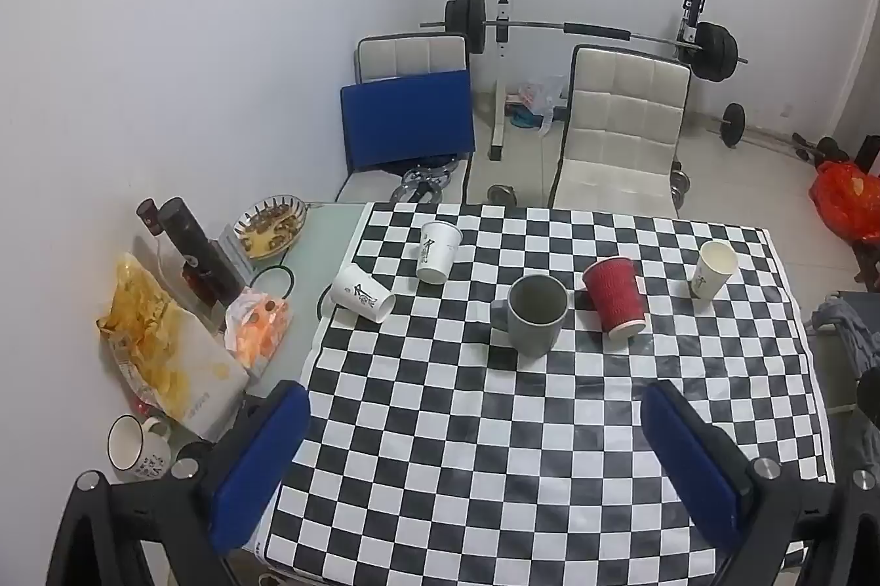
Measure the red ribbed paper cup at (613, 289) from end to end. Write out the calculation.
Actual size ≈ 12.9 cm
Endpoints: (603, 258), (630, 337)
Apparent size = sqrt((630 - 603)^2 + (337 - 258)^2) = 83 px
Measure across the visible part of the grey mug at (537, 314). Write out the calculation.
Actual size ≈ 9.5 cm
Endpoints: (510, 287), (558, 335)
Apparent size = sqrt((558 - 510)^2 + (335 - 287)^2) = 68 px
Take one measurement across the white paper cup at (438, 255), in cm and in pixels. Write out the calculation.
Actual size ≈ 10.7 cm
Endpoints: (435, 284), (443, 221)
Apparent size = sqrt((443 - 435)^2 + (284 - 221)^2) = 64 px
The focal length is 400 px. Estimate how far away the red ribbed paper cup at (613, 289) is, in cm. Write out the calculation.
Depth = focal length * actual size / apparent size = 400 * 12.9 / 83 = 62.2 cm
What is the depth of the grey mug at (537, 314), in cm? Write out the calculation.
Depth = focal length * actual size / apparent size = 400 * 9.5 / 68 = 55.9 cm
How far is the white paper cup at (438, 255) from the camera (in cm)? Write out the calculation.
Depth = focal length * actual size / apparent size = 400 * 10.7 / 64 = 66.9 cm
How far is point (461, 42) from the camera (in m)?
1.236
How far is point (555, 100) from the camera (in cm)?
223.3
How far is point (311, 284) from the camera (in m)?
0.706
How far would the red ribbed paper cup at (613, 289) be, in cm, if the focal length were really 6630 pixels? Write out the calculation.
Depth = focal length * actual size / apparent size = 6630 * 12.9 / 83 = 1030.4 cm
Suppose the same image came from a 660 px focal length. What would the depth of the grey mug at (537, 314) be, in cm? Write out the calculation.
Depth = focal length * actual size / apparent size = 660 * 9.5 / 68 = 92.2 cm
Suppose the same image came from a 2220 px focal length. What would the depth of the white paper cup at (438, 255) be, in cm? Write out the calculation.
Depth = focal length * actual size / apparent size = 2220 * 10.7 / 64 = 371.2 cm
